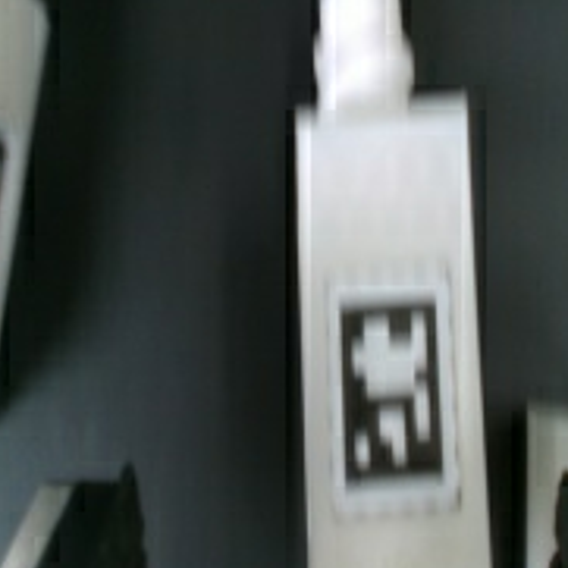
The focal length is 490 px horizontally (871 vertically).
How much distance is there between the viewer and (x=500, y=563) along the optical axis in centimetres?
13.0

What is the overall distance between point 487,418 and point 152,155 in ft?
0.324

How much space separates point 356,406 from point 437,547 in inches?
0.88

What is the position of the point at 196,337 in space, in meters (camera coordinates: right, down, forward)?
(-0.023, 0.008, 0.134)

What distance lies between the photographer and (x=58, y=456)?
0.437 ft

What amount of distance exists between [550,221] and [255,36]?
0.283 ft

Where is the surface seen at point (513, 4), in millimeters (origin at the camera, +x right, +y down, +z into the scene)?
(64, -44, 135)

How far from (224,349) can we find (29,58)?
66 mm

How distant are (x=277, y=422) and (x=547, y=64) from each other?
0.093m

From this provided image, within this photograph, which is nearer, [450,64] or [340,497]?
[340,497]

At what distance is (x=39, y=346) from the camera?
134 millimetres

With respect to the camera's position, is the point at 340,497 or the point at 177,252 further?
the point at 177,252

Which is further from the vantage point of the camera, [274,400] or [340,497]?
[274,400]

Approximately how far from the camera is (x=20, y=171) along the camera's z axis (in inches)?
5.32

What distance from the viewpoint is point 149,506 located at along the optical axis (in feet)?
0.434

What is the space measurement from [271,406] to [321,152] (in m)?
0.047

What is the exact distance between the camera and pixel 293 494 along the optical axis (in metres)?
0.132

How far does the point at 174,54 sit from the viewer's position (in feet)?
0.446

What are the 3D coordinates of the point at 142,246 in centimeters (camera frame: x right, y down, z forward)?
(-3.7, -0.6, 13.5)

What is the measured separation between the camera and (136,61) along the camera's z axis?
0.136 m

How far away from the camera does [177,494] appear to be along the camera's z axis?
13.2 centimetres
